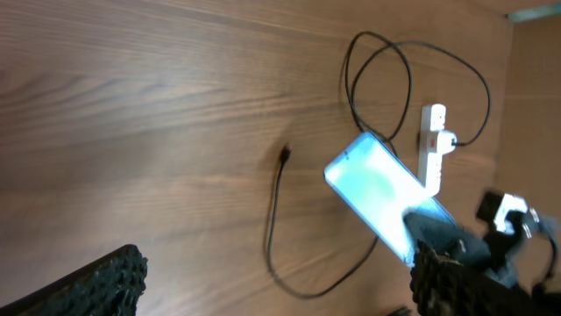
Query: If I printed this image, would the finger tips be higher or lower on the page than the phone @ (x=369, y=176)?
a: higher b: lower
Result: b
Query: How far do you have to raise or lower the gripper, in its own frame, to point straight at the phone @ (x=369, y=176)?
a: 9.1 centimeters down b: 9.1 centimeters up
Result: a
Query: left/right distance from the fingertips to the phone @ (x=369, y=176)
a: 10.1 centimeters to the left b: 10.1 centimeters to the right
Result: b
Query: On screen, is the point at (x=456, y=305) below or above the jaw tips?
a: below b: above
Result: a
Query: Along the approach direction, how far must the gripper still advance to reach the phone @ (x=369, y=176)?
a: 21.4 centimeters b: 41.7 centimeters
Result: a
